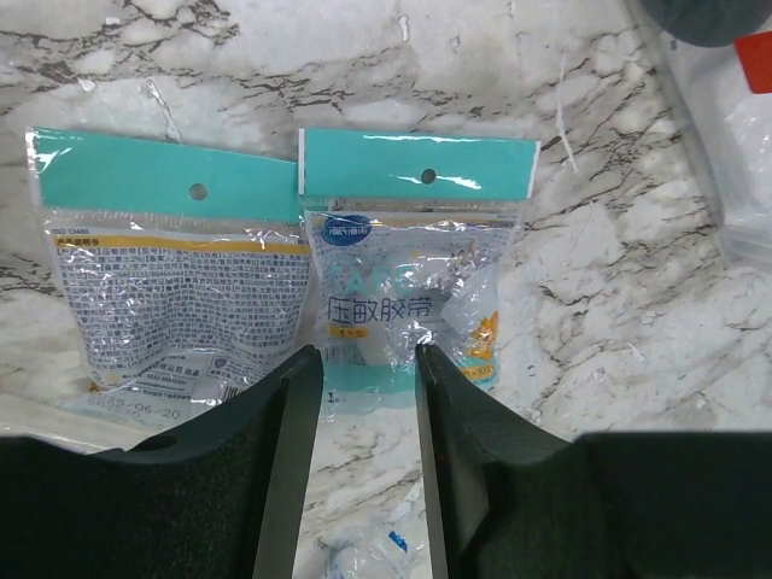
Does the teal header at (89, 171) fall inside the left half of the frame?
yes

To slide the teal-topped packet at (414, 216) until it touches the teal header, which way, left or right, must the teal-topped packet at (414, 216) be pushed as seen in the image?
left

